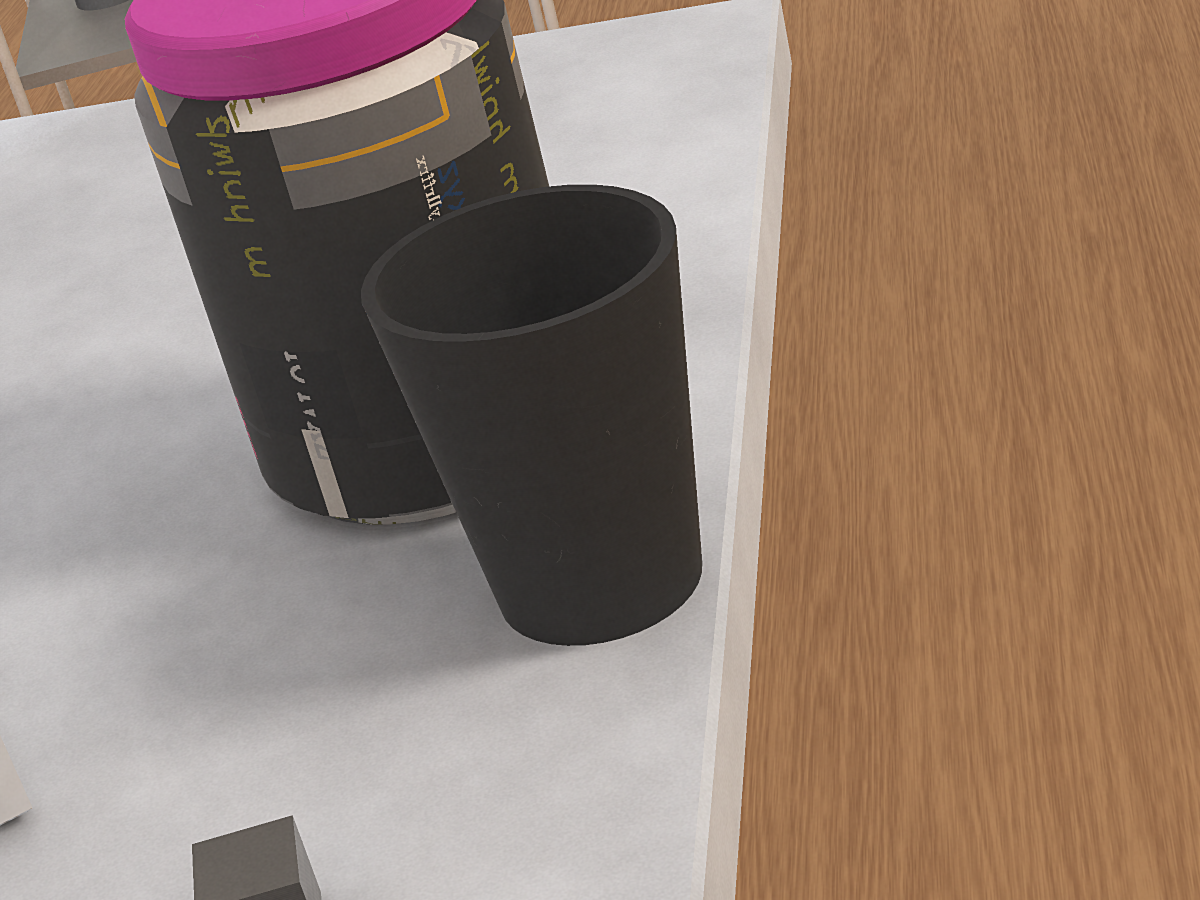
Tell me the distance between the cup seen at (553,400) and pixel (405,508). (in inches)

about 3.9 inches

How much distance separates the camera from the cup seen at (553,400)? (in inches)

about 17.5 inches

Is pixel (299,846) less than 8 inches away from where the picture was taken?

no

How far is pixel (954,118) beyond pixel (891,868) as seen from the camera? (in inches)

about 38.3 inches

